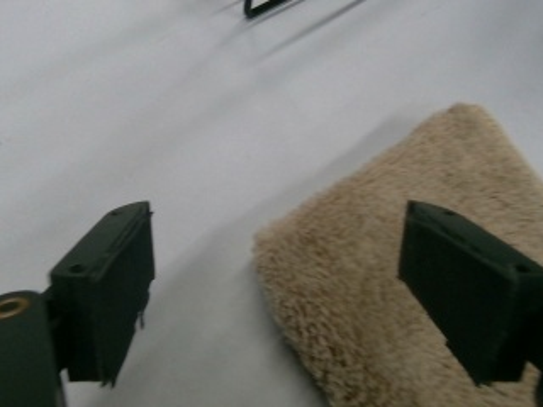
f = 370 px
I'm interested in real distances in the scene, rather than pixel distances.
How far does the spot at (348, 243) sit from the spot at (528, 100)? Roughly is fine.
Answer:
About 0.15 m.
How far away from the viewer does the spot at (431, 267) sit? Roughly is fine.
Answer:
About 0.09 m.
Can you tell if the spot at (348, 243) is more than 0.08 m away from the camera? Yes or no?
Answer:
Yes.
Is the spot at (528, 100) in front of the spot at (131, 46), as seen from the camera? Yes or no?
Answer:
No.
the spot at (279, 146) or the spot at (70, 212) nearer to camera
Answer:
The spot at (70, 212).
